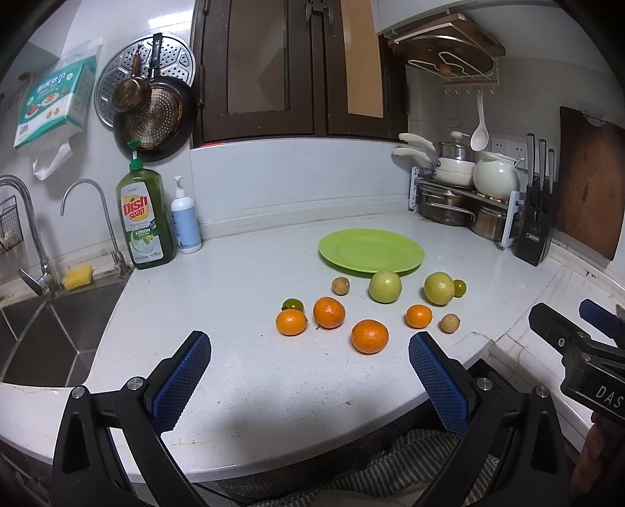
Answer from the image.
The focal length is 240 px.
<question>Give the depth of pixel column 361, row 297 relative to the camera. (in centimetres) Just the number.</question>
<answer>36.2</answer>
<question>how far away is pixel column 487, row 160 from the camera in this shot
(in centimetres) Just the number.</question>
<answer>48.3</answer>
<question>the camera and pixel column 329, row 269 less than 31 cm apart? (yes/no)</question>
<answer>no</answer>
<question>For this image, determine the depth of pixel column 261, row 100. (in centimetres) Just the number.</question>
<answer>58.1</answer>
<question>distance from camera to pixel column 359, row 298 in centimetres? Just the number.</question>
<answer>36.2</answer>
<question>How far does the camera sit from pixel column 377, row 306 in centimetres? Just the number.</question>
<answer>34.1</answer>
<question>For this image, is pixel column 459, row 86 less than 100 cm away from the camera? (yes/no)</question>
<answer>yes</answer>
